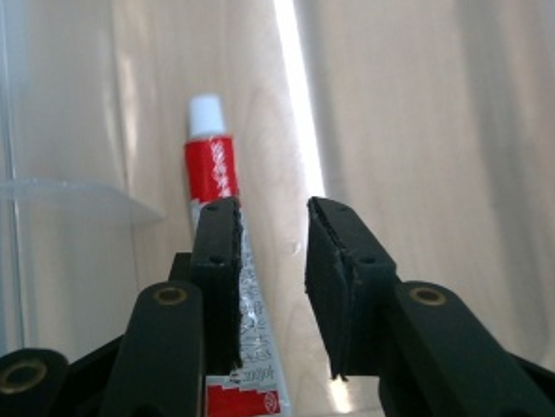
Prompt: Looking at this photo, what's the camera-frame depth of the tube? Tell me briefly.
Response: Roughly 175 millimetres.

